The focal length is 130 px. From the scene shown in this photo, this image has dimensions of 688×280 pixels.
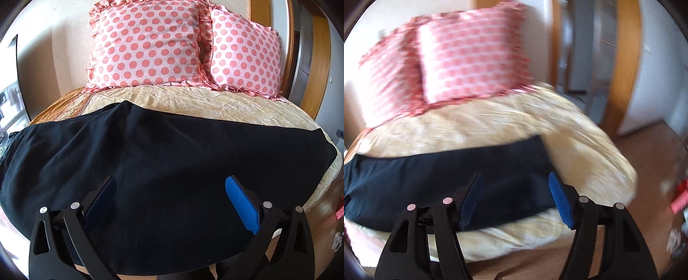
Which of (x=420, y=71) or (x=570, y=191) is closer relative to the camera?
(x=570, y=191)

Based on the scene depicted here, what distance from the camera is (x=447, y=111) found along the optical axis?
387mm

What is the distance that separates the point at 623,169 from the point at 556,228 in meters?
0.182

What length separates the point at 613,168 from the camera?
20.4cm

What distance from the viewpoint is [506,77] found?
0.427m

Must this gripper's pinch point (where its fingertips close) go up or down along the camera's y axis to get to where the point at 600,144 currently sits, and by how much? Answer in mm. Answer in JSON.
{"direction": "up", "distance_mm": 26}

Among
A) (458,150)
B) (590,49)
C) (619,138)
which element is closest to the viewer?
(458,150)

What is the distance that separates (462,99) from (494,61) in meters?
0.173

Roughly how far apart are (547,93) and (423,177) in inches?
17.16

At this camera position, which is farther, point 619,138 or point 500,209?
point 619,138

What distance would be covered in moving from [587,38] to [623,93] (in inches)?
28.47

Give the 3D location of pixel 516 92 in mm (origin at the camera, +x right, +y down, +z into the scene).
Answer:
(2, -170, 452)

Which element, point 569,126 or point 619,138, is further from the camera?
point 619,138

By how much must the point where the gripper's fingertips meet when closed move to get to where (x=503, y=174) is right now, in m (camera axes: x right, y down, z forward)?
(-0.021, 0.019, 0.077)

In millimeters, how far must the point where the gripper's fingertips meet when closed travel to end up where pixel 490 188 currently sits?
79

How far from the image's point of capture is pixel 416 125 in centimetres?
34.1

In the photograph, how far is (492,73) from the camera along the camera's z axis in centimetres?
40.3

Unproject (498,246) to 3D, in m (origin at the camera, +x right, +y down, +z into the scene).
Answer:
(-0.022, 0.136, 0.129)

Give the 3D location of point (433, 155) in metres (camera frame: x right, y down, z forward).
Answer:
(-0.171, 0.033, 0.237)

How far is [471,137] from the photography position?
0.283 m

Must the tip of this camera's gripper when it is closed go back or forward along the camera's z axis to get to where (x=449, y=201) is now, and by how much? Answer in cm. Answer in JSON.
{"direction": "back", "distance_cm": 6.0}

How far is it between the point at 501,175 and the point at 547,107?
0.809ft

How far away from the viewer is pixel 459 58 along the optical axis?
1.146ft

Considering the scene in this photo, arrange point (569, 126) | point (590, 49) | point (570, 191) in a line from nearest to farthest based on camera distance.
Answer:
point (570, 191) → point (569, 126) → point (590, 49)

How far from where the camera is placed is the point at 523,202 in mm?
172

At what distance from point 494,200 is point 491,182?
0.103ft

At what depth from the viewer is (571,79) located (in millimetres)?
2002
